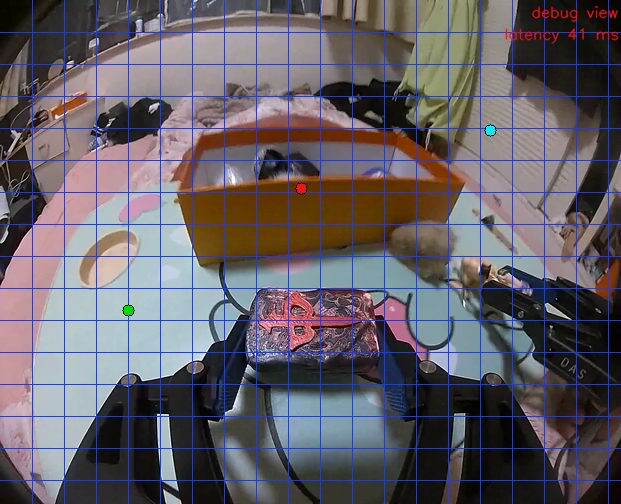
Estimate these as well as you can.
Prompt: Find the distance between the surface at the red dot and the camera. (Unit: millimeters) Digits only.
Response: 143

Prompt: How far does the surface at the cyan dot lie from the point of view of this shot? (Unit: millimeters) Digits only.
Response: 664

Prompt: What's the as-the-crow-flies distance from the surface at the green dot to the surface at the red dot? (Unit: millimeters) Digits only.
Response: 158

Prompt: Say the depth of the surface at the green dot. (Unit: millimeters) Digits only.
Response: 141

